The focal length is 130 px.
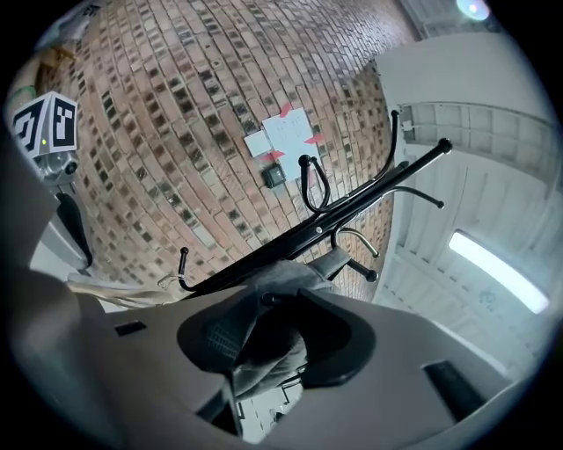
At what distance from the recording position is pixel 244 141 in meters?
0.472

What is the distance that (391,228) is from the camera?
1.189 m

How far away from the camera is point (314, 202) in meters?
0.706

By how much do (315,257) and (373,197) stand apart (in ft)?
2.467

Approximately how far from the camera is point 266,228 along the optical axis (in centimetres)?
67.1

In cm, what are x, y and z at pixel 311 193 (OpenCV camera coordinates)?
(16.9, -15.3, 67.7)

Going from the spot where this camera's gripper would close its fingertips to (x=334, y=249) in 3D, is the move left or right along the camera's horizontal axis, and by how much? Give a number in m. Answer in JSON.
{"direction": "right", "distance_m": 0.098}

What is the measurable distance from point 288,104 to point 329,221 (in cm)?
55.6

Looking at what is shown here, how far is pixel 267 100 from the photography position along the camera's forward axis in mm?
426

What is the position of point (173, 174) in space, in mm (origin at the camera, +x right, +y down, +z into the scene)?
(-418, -191, 424)

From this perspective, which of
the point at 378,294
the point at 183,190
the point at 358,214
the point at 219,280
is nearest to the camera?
the point at 219,280

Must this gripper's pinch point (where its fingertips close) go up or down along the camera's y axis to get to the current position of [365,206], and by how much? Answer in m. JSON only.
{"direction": "up", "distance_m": 0.086}

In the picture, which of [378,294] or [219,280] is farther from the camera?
[378,294]

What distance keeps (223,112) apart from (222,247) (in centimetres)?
59.4

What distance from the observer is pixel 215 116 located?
393 millimetres

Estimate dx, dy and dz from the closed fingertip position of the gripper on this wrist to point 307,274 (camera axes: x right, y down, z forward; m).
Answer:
(0.037, 0.003, 0.030)

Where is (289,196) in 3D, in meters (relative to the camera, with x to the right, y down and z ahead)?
(0.050, -0.130, 0.641)

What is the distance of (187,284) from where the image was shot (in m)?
0.634

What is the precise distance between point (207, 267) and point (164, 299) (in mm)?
429

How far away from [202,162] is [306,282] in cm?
54.8

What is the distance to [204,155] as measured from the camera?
17.35 inches

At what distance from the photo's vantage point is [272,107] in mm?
444

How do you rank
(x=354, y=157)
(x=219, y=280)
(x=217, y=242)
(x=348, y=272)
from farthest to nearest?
1. (x=348, y=272)
2. (x=354, y=157)
3. (x=217, y=242)
4. (x=219, y=280)

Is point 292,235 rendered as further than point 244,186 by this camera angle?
No

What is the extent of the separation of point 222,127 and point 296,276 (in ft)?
1.848

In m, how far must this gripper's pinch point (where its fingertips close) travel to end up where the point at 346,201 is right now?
0.222

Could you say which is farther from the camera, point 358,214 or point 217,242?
point 217,242
